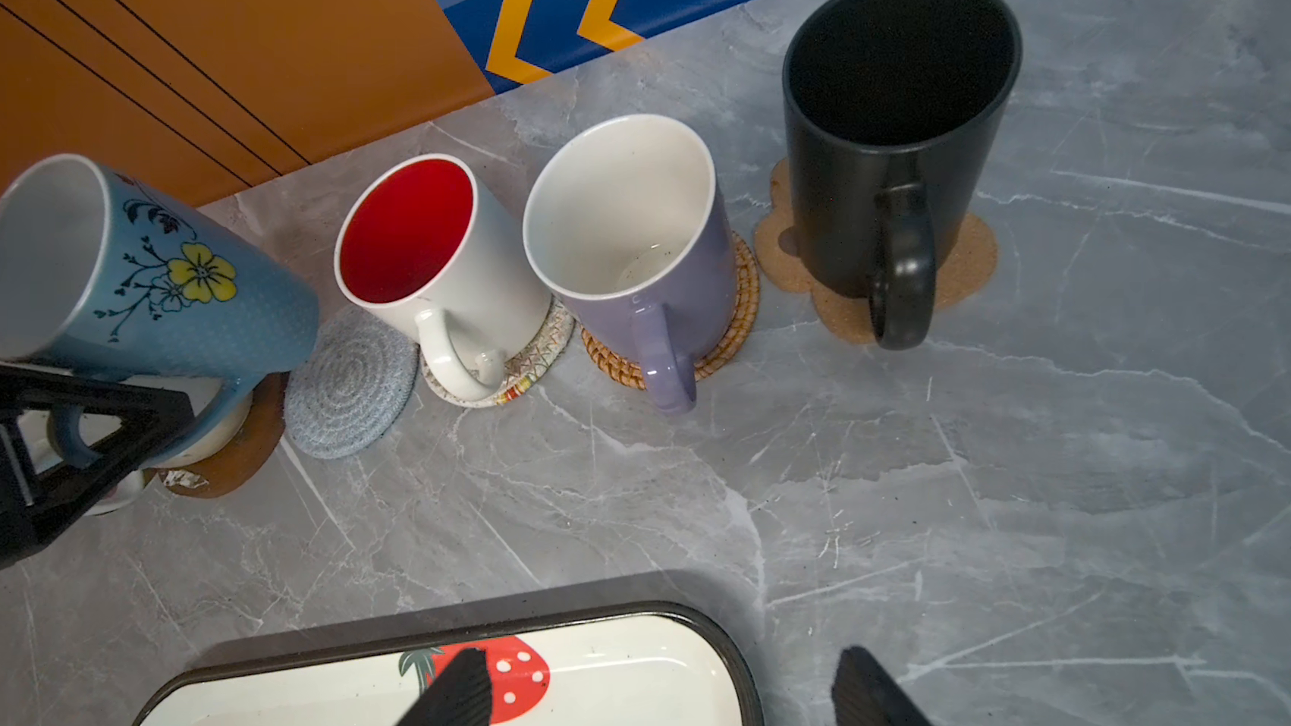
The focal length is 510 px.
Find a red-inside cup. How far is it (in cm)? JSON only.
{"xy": [406, 231], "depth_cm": 28.4}
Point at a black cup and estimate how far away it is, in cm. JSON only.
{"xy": [901, 66], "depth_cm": 22.1}
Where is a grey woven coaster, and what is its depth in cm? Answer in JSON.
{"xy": [350, 388], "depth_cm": 34.0}
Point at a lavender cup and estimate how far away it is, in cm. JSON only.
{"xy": [628, 237], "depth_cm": 28.1}
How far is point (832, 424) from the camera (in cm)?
25.0
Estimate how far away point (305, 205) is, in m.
0.436
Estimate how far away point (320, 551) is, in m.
0.310
